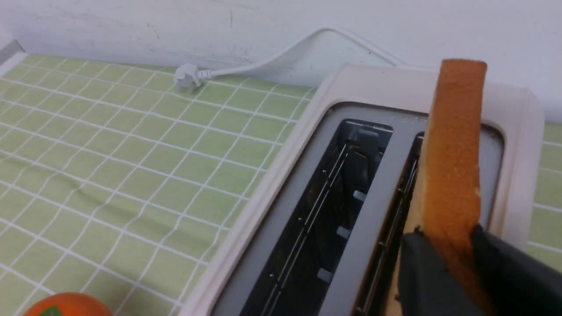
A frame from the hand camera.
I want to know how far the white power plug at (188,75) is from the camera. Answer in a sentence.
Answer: The camera is separated from the white power plug at (188,75) by 555 millimeters.
